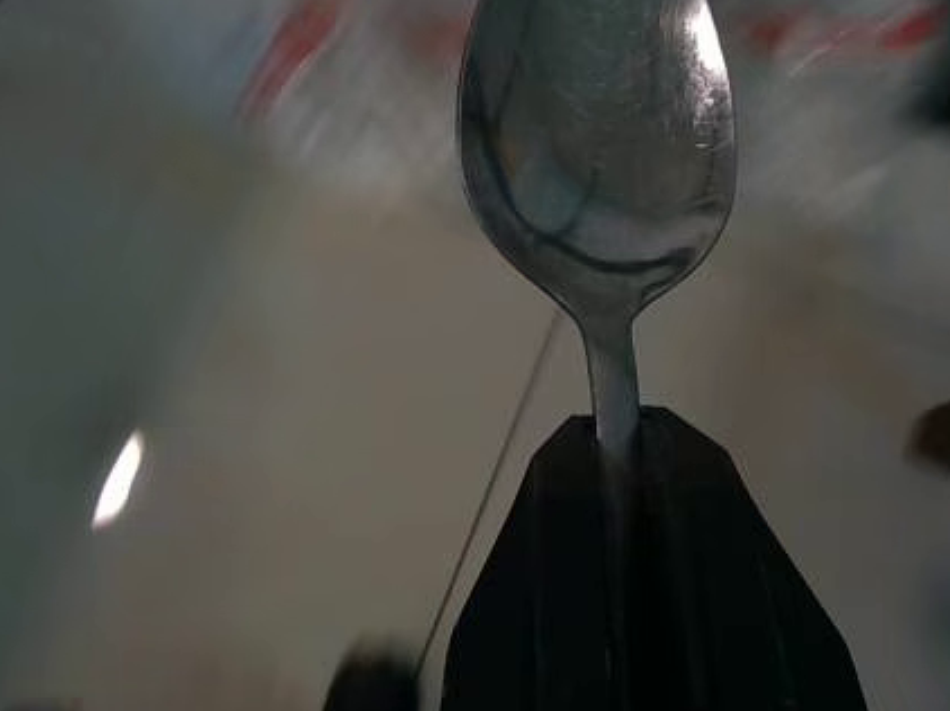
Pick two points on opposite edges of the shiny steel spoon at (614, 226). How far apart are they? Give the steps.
Actual size ≈ 3.2 cm
Endpoints: (488, 236), (726, 219)
Apparent size = √((726 - 488)² + (236 - 219)²) = 239 px
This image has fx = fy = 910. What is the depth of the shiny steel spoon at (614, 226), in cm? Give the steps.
Distance from the camera = focal length × actual size / apparent size = 910 × 3.2 / 239 = 12.2 cm
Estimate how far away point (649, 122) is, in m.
0.120
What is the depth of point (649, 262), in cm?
11.8
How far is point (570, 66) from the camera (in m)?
0.120
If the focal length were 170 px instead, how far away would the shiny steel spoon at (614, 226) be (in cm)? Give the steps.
Distance from the camera = focal length × actual size / apparent size = 170 × 3.2 / 239 = 2.3 cm
